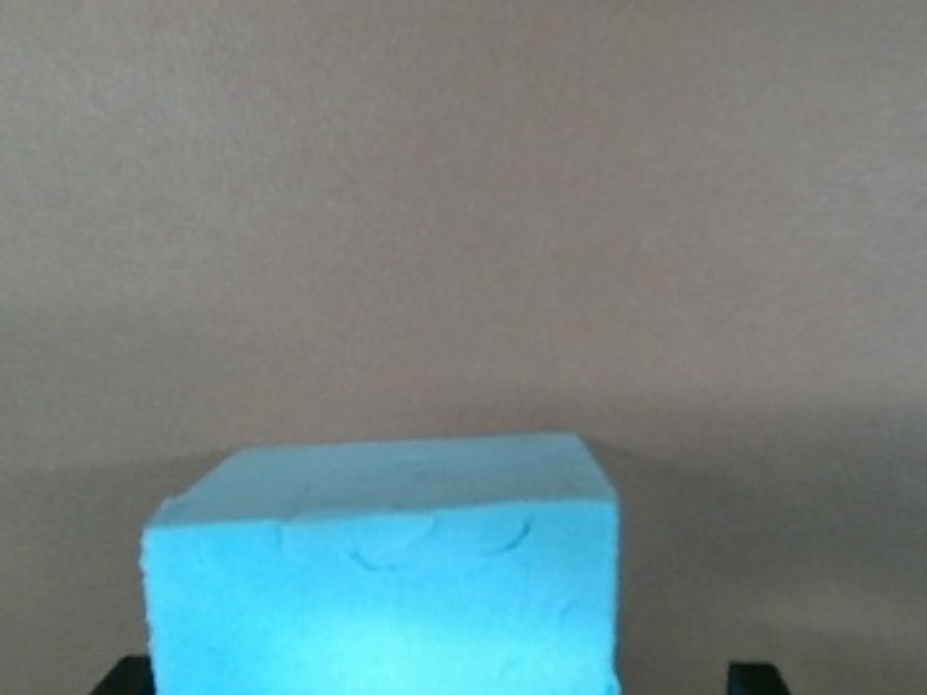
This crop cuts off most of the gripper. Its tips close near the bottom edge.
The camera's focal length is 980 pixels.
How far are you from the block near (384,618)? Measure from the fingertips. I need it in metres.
About 0.048 metres.
